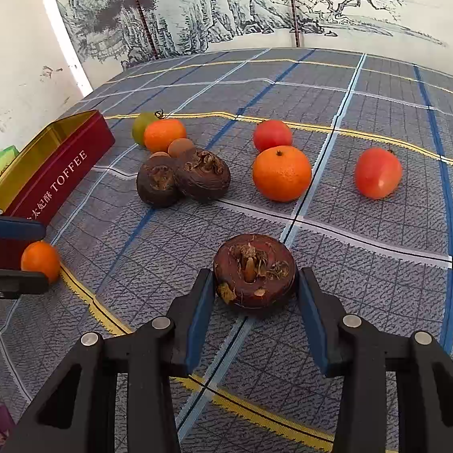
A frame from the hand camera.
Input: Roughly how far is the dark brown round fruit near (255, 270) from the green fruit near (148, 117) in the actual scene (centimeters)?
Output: 20.8 cm
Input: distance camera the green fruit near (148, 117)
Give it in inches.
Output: 9.1 in
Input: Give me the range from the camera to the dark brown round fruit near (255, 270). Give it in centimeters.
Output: 10.9 cm
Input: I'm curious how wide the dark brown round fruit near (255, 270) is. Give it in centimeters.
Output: 3.7 cm
